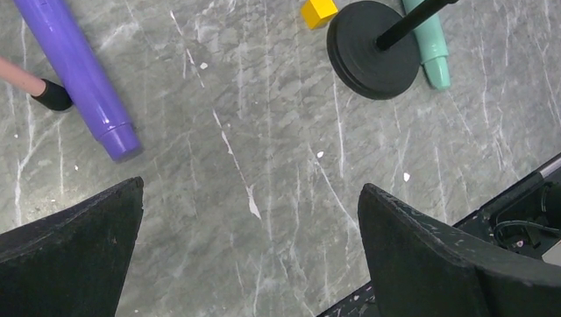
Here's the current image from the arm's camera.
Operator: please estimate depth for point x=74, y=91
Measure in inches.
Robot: Around 11.0 inches.
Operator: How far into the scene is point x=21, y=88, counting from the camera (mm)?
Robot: About 261 millimeters from the camera.
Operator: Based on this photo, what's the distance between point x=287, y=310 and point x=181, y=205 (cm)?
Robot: My estimate is 13.4 centimeters.
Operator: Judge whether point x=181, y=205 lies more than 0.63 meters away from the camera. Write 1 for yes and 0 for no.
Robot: 0
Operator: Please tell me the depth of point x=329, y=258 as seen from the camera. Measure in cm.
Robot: I'd estimate 36.7 centimeters.
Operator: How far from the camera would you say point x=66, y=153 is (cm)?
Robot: 29.4 centimeters, roughly.
